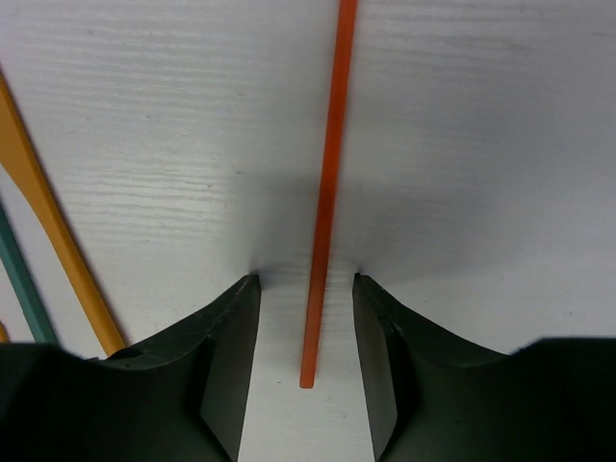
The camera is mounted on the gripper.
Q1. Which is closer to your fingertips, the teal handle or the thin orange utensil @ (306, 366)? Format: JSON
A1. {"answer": "thin orange utensil"}

